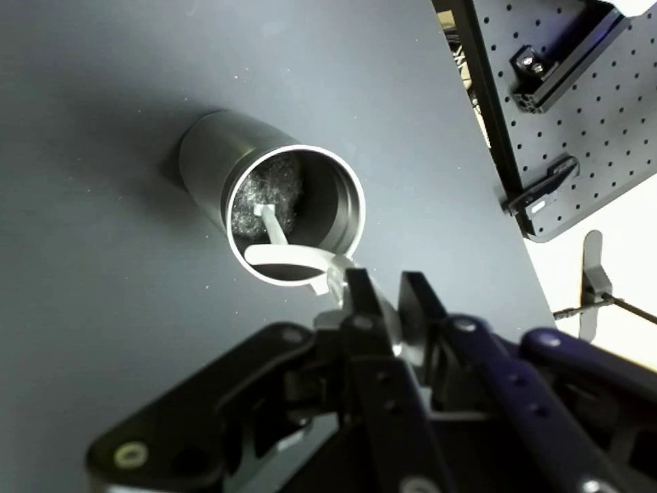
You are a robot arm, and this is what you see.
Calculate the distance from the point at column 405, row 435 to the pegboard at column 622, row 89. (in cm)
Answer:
Approximately 70.3 centimeters.
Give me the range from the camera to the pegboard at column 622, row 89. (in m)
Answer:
The pegboard at column 622, row 89 sits about 0.648 meters away.
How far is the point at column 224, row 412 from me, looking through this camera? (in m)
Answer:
It's 0.093 meters away.
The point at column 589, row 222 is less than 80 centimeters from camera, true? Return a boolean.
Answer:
false
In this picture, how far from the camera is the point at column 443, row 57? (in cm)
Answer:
I'd say 54.8 centimeters.
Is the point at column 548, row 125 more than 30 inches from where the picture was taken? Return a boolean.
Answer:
false
